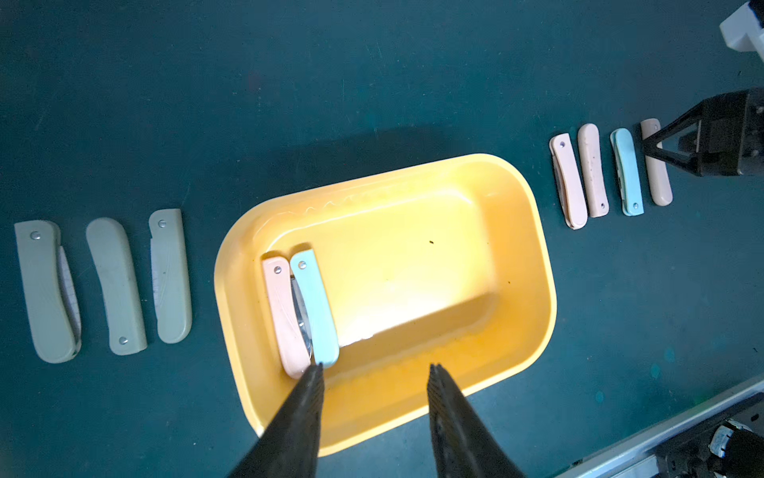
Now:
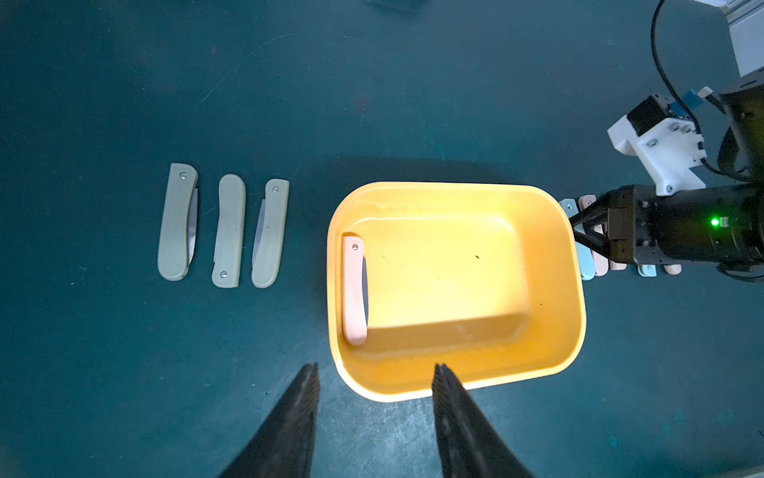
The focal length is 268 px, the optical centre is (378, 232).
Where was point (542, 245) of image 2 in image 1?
[503, 216]
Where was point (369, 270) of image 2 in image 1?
[306, 289]
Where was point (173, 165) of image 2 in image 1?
[17, 226]
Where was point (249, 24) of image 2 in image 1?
out of view
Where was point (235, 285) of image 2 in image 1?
[142, 347]
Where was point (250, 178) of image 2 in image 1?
[129, 214]
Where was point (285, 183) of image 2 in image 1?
[174, 212]
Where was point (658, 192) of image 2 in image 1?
moved
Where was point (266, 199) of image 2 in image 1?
[154, 239]
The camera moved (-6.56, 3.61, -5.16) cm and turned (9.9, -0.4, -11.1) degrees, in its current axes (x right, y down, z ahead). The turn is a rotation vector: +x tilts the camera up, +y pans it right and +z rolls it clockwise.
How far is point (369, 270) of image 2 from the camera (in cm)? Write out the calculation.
Match in image 1: (306, 289)
Lens distortion: small
Without the rotation = (306, 289) rotated by (-9.9, 0.4, 11.1) degrees = (290, 323)
Shift in x = 290 - 369 = -79 px
Pixels from centre = 290 - 378 = -88 px
Depth = (focal length * move right - pixels from centre * move ahead) / shift = (268 * (-6.56) - (-88) * (-5.16)) / (-79) = (-1758.08 - 454.08) / (-79) = -2212.16 / (-79) = 28.0 cm
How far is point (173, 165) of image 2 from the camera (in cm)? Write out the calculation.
Match in image 1: (17, 226)
Lens distortion: small
Without the rotation = (17, 226) rotated by (-9.9, 0.4, 11.1) degrees = (29, 204)
Shift in x = 29 - 173 = -144 px
Pixels from centre = 29 - 378 = -349 px
Depth = (focal length * move right - pixels from centre * move ahead) / shift = (268 * (-6.56) - (-349) * (-5.16)) / (-144) = (-1758.08 - 1800.84) / (-144) = -3558.92 / (-144) = 24.7 cm
